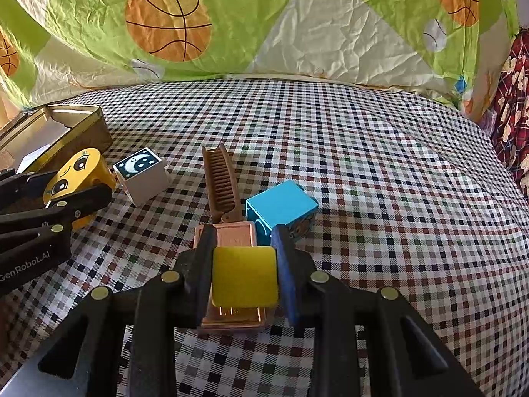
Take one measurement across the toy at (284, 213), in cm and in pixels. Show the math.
True span ≈ 4.3 cm
Opposite edges: (255, 227), (314, 199)
Span in the image = √((314 − 255)² + (227 − 199)²) = 65 px
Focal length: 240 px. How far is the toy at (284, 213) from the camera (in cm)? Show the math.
Depth = focal length × true span ÷ span in the image = 240 × 4.3 ÷ 65 = 15.9 cm
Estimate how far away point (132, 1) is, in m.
0.292
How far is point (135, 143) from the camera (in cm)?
27.1
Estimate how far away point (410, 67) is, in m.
0.321
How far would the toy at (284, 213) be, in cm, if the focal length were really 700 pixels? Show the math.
Depth = focal length × true span ÷ span in the image = 700 × 4.3 ÷ 65 = 46.3 cm
